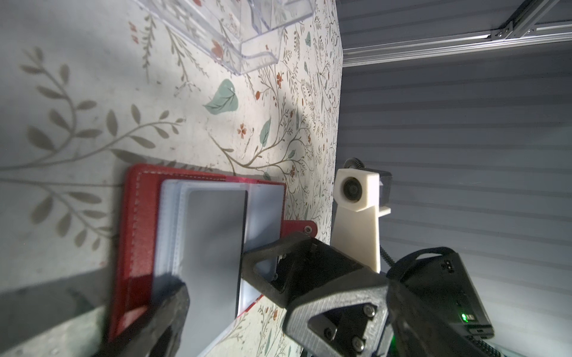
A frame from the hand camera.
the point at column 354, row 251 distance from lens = 18.4 cm
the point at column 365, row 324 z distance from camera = 13.7 cm
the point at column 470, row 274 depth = 57.0 cm
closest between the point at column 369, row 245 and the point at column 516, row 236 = the point at column 369, row 245
